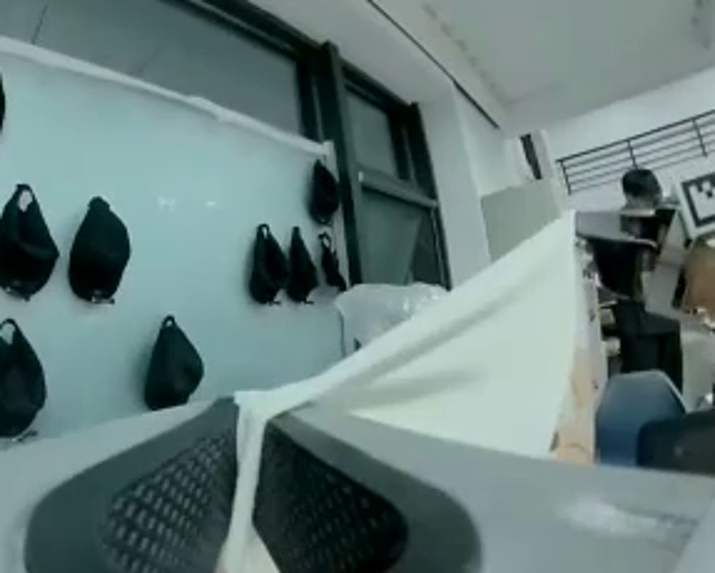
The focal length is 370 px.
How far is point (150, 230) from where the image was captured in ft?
3.045

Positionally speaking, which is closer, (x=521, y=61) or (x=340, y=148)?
(x=340, y=148)

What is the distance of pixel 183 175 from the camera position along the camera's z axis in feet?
3.360

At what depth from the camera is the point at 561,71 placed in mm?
2733

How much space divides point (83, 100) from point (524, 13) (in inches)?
99.79

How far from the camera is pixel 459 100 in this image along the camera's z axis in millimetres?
2398

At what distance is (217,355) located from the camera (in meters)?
1.092

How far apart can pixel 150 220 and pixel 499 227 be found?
74.97 inches

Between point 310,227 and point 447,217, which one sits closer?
point 310,227

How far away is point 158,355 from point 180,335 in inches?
3.12

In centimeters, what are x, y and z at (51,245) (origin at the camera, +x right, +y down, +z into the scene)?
(-68.7, -6.8, 66.7)

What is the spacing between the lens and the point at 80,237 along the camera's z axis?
710 millimetres

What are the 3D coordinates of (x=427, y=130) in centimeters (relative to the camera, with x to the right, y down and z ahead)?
(50.0, -100.9, 242.4)

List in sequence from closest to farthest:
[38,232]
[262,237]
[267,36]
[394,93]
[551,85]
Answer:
[38,232] < [262,237] < [267,36] < [394,93] < [551,85]

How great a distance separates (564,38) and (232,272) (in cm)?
279.0

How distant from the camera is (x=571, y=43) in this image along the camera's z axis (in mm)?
2376

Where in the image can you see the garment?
[452, 357]

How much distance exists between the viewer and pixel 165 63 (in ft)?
3.449
